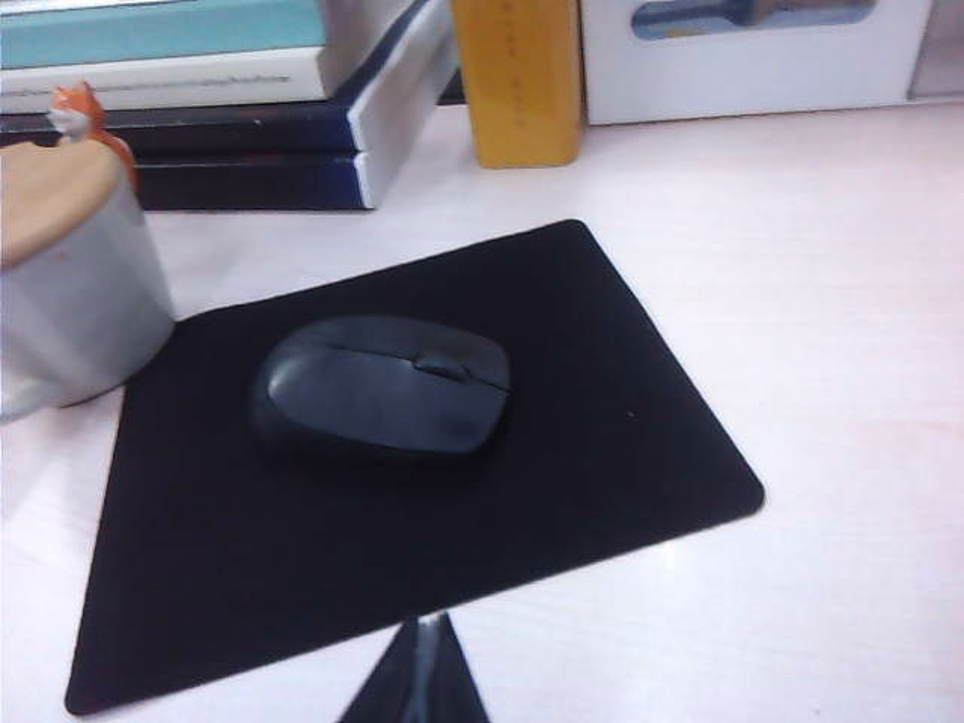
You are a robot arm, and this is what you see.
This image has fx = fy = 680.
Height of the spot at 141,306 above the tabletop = 0.026 meters
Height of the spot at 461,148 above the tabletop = 0.000 meters
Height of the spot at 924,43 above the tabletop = 0.037 meters
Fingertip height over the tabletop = 0.104 meters
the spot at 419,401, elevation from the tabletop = 0.027 meters
